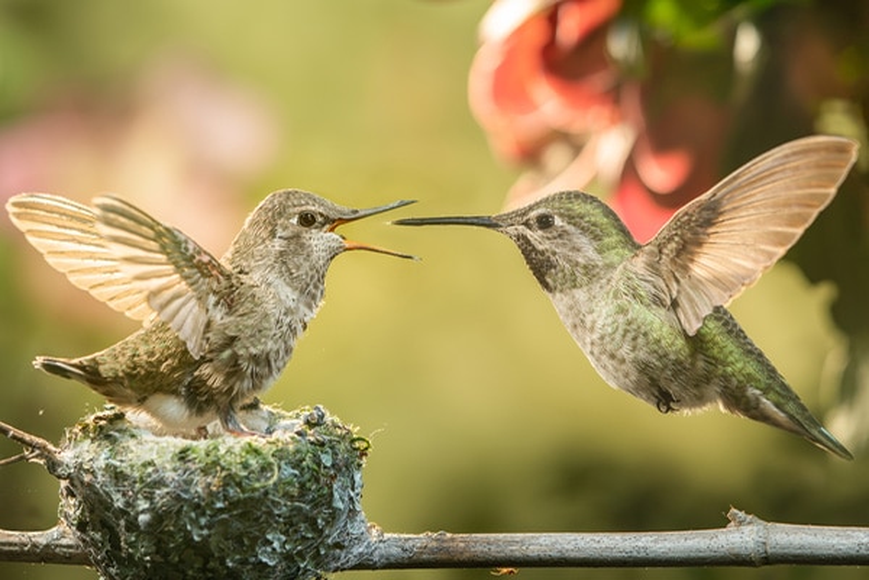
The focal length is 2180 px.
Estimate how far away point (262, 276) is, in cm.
44.4
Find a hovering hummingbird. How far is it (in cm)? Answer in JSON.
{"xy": [679, 280], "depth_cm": 42.1}
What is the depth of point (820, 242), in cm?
50.8
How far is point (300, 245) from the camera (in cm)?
43.5
